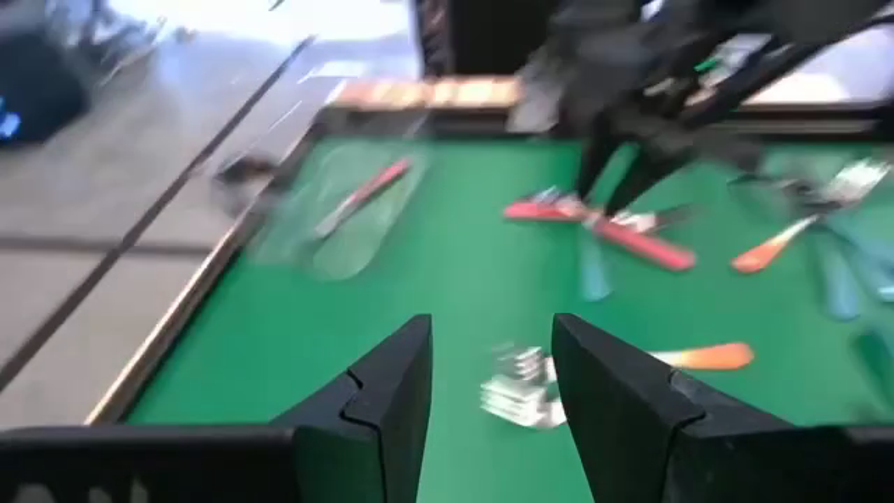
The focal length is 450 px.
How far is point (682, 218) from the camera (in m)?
0.473
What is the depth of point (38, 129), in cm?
251.0
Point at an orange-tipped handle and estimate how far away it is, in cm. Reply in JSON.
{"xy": [724, 356], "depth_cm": 35.7}
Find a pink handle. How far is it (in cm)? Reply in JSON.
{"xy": [672, 257], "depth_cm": 42.8}
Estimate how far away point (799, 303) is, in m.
0.386
